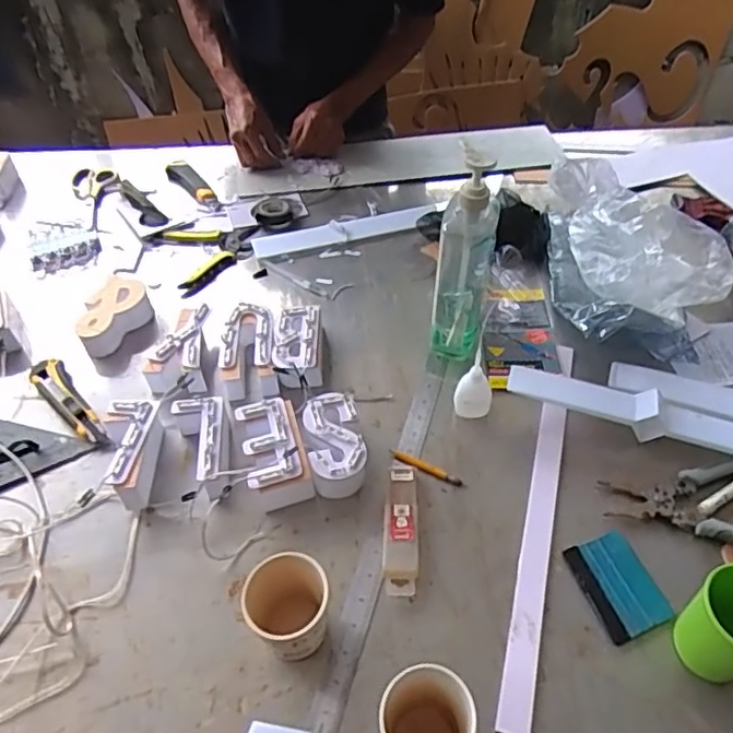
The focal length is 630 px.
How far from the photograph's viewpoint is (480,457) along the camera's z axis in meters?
0.75

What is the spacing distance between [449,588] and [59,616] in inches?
14.95

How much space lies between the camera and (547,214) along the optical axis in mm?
1019

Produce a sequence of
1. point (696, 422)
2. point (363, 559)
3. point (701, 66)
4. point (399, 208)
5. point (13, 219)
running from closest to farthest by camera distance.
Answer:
point (363, 559)
point (696, 422)
point (399, 208)
point (13, 219)
point (701, 66)

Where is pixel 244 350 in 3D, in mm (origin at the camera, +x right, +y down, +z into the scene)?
(-164, -24, 869)

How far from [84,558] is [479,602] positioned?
408mm

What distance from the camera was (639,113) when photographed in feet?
6.57

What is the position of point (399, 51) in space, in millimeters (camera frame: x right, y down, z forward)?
(64, -613, 1186)

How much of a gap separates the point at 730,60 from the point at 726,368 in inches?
62.64

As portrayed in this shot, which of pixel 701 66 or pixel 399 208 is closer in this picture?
pixel 399 208

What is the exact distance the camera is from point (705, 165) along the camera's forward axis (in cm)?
125.4

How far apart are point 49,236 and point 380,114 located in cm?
71.3

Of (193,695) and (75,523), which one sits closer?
(193,695)

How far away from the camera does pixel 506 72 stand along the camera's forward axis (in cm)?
181.8

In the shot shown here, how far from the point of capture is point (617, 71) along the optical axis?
186.6 centimetres

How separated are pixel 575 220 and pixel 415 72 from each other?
103.3cm

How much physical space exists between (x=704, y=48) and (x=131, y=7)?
173.0 cm

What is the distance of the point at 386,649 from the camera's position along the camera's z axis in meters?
0.63

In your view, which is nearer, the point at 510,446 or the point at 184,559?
the point at 184,559

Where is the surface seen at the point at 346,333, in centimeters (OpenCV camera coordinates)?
(-2.7, -4.8, 90.8)

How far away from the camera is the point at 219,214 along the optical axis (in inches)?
42.27

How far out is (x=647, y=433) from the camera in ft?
2.47

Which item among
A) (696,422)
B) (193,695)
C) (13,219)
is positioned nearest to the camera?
(193,695)
